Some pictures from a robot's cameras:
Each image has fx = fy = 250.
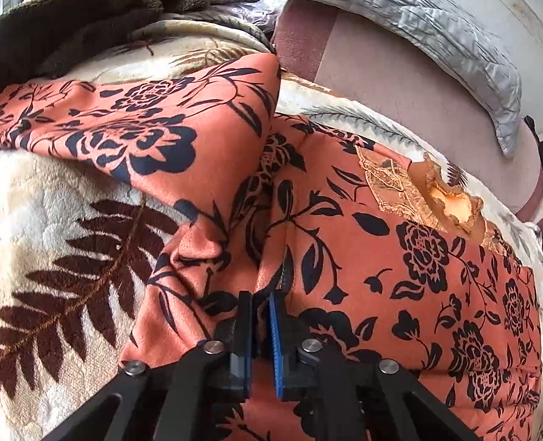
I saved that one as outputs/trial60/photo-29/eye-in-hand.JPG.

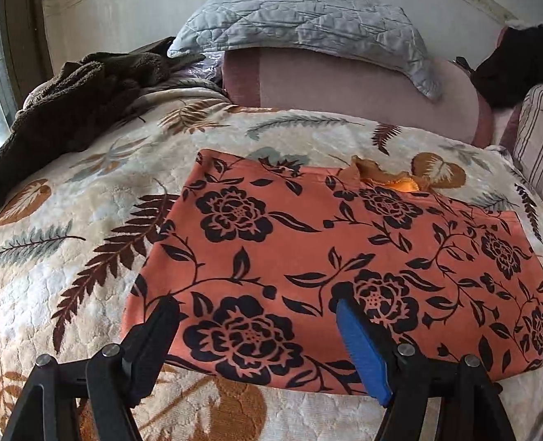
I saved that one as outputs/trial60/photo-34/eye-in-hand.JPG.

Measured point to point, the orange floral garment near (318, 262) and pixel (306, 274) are 0.016 metres apart.
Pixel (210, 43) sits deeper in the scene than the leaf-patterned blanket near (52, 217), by 0.194 metres.
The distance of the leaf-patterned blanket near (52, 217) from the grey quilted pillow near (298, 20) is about 0.565 metres.
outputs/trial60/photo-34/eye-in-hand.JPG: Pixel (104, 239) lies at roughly 0.222 metres from the camera.
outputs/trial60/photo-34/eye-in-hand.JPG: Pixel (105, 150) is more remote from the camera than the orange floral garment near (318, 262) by 0.164 metres.
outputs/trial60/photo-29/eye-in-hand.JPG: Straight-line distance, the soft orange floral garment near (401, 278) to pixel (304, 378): 0.120 metres.
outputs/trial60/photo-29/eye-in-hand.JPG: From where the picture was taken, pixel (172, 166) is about 0.089 metres away.
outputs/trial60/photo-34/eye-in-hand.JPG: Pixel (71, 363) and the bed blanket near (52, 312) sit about 0.175 metres from each other.
